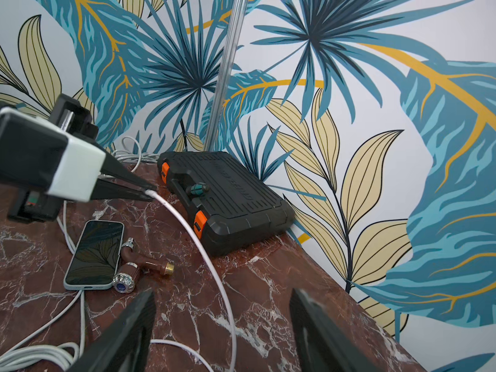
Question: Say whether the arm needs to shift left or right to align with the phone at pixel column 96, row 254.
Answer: I'd say left.

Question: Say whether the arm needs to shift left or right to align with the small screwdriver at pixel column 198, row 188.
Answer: I'd say left.

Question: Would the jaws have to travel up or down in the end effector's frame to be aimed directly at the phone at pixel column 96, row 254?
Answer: It's down in the gripper's frame.

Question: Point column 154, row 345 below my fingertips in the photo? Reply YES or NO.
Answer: YES.

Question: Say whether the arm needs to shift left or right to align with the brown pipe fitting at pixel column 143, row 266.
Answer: I'd say left.

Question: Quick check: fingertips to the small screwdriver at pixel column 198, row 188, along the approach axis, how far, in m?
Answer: Around 0.379 m forward.

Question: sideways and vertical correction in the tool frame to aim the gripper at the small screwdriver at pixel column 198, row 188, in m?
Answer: Move 0.059 m left and 0.148 m down.

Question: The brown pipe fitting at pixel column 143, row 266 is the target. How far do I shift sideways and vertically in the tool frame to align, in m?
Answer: It's 0.149 m left and 0.216 m down.

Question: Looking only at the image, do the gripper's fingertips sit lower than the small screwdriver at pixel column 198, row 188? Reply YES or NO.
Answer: YES.

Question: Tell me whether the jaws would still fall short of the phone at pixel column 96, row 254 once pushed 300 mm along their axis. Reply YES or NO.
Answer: NO

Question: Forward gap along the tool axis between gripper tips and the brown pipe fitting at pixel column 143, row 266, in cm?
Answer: 22.1 cm forward.

